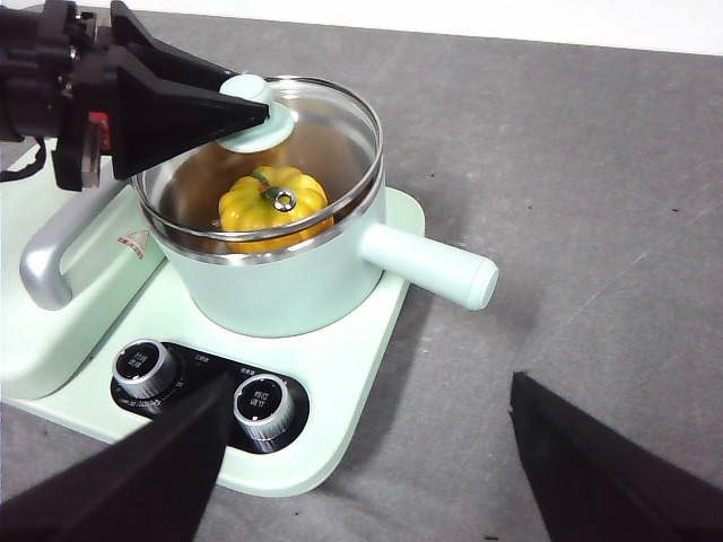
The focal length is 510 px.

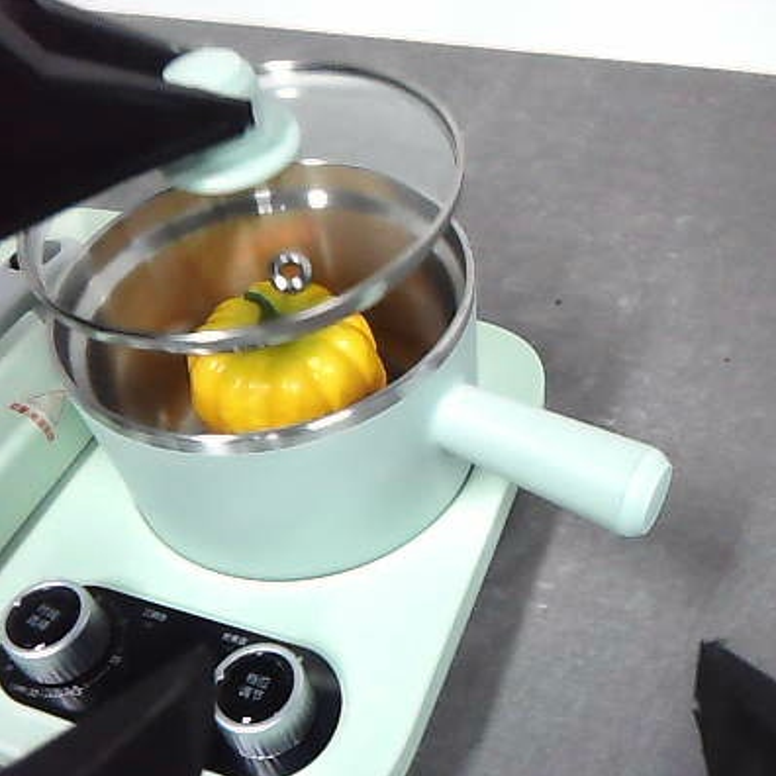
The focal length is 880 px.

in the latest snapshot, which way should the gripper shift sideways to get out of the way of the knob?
right
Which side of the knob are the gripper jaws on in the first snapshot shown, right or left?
right
